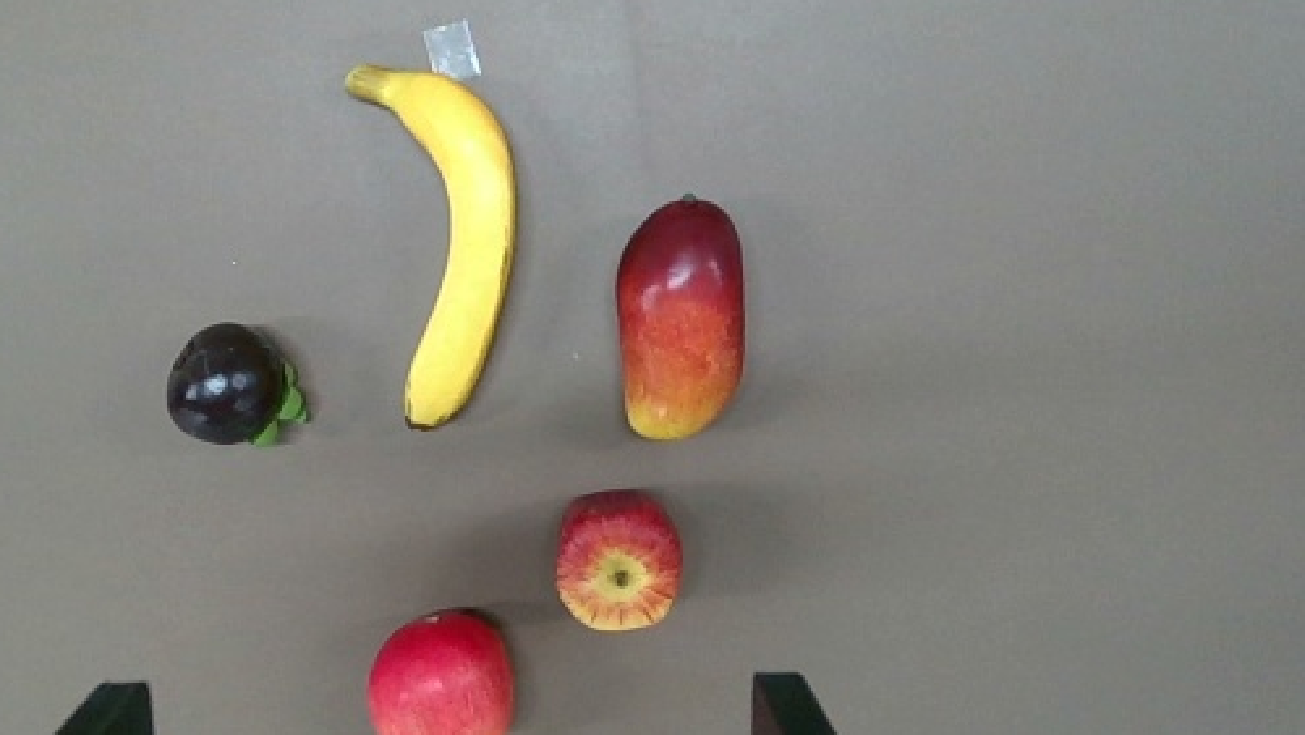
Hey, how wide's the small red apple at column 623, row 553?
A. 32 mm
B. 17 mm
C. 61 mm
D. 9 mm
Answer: C
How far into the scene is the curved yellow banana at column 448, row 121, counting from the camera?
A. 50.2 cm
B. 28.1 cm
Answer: A
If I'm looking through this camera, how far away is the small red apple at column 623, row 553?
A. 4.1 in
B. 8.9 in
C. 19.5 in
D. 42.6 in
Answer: C
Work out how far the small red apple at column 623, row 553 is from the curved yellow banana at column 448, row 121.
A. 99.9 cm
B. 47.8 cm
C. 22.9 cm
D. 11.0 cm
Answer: C
